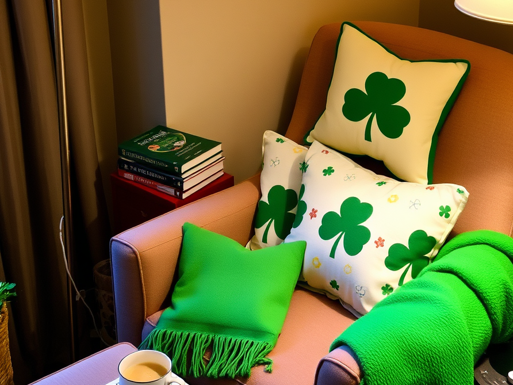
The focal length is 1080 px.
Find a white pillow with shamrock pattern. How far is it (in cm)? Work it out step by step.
Position in the image: (368, 228)
Edges: (294, 226), (450, 231)
Apparent span = sqrt((450 - 294)^2 + (231 - 226)^2) = 156 px
Real span ≈ 40.2 cm
Distance from the camera = focal length * real span / apparent span = 1080 * 40.2 / 156 = 278.3 cm
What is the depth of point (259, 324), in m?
2.66
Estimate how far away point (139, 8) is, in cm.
319.2
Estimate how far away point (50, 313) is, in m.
3.30
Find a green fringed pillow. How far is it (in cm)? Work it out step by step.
Position in the image: (225, 304)
Edges: (177, 372), (293, 242)
Apparent span = sqrt((293 - 177)^2 + (372 - 242)^2) = 174 px
Real span ≈ 44.0 cm
Distance from the camera = focal length * real span / apparent span = 1080 * 44.0 / 174 = 273.1 cm
